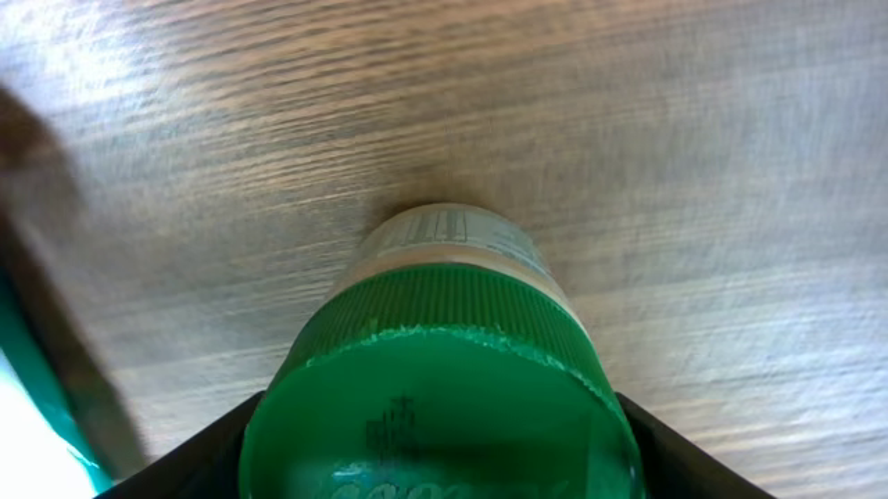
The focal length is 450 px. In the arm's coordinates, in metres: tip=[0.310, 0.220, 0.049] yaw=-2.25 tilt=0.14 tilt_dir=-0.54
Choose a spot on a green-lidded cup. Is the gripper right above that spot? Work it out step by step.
Green-lidded cup: pixel (439, 401)
Spot straight below the gripper: (438, 413)
Error right in the image: about 0.001 m
Error up in the image: about 0.019 m
Image right, in the arm's axes = (cos(yaw), sin(yaw)) = (cos(-2.25), sin(-2.25)) = (-0.628, -0.778)
Image up, in the arm's axes = (-sin(yaw), cos(yaw)) = (0.778, -0.628)
Move = error right * image right + error up * image up = 0.001 * (-0.628, -0.778) + 0.019 * (0.778, -0.628) = (0.014, -0.013) m
Goal = tip + move = (0.310, 0.220) + (0.014, -0.013) = (0.324, 0.207) m
Length of the move = sqrt(0.014^2 + (-0.013)^2) = 0.019 m
Lined up (within 0.02 m)? 0.019 < 0.02, so yes
